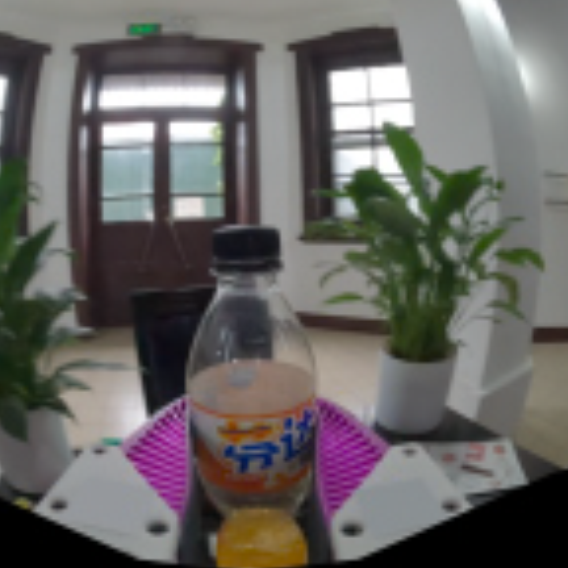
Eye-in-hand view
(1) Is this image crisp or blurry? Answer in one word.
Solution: Blurry
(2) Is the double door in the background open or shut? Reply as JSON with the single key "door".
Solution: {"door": "shut"}
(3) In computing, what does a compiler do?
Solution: It translates source code written in a programming language into another form, usually machine code.
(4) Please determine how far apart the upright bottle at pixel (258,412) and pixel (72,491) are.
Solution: around 0.06 metres
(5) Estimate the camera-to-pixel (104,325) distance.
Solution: around 3.30 metres
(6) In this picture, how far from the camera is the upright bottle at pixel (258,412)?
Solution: around 0.10 metres
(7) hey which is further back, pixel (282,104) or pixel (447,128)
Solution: pixel (282,104)
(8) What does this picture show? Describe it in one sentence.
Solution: A black-capped bottle of orange drink stands between the white and purple parts of a gripper, with potted green plants on either side and a dark wooden door and window behind.
